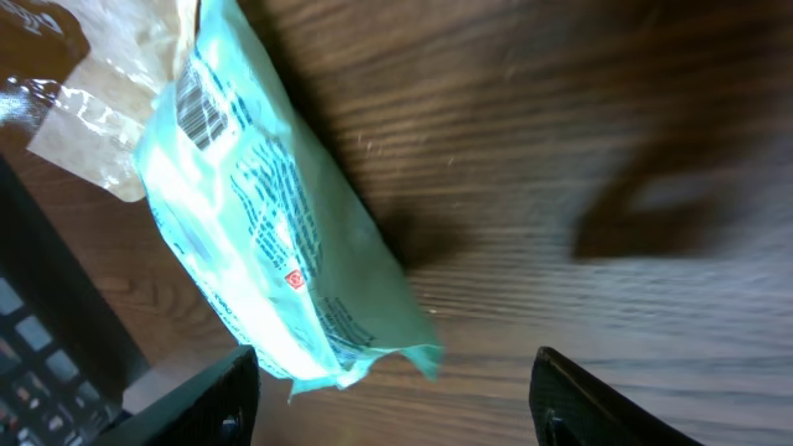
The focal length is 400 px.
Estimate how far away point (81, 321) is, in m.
0.343
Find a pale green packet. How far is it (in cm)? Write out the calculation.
Location: (268, 229)
Opposite edges: (188, 270), (341, 174)
Span in the image = √((341 − 188)² + (270 − 174)²) = 181 px
Physical span ≈ 5.8 cm
Distance = focal length × physical span / span in the image = 400 × 5.8 / 181 = 12.8 cm
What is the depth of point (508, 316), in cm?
13.3
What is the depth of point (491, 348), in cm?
14.4
